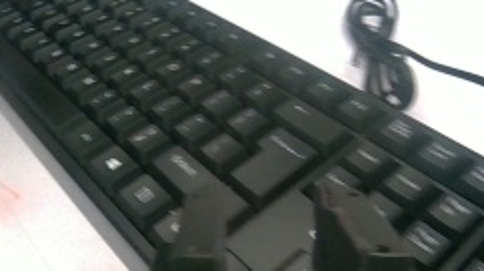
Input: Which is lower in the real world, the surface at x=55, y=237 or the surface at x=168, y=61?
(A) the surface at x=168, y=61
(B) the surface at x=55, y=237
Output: B
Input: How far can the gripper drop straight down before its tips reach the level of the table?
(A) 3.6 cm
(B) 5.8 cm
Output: B
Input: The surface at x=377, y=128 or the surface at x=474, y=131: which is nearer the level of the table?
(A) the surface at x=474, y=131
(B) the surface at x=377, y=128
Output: A
